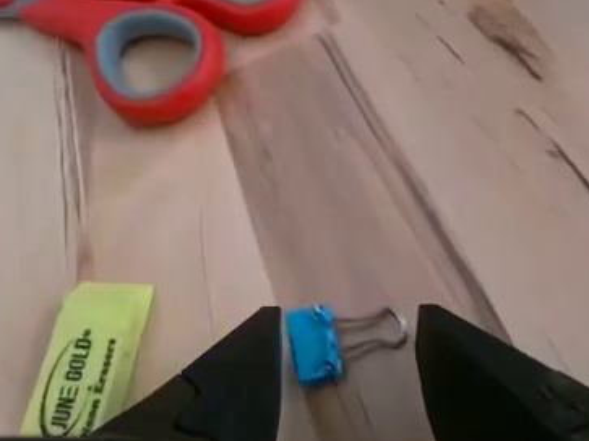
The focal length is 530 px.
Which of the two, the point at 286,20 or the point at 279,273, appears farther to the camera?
the point at 286,20

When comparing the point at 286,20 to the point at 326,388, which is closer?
the point at 326,388

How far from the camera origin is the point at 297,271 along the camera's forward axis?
123mm

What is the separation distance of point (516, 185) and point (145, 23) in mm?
122

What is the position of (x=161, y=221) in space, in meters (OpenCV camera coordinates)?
(-0.035, 0.000, 0.140)

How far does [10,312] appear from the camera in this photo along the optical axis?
5.48 inches

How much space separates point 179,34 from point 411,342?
11.7 cm

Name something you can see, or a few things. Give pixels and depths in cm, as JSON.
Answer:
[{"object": "yellow eraser", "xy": [90, 360], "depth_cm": 12.1}, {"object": "small blue clip", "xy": [313, 344], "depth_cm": 11.2}]

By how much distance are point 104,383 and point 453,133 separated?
101 millimetres

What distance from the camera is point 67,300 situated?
0.131 metres

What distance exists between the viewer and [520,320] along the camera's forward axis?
0.106 m

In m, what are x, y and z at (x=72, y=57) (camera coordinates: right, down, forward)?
(-0.075, -0.055, 0.180)

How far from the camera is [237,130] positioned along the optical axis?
14.7 centimetres

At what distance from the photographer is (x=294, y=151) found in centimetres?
13.9

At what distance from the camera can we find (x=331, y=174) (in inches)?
5.23

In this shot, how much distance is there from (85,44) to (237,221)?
0.286ft

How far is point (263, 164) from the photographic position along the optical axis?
0.458ft

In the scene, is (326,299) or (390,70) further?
(390,70)
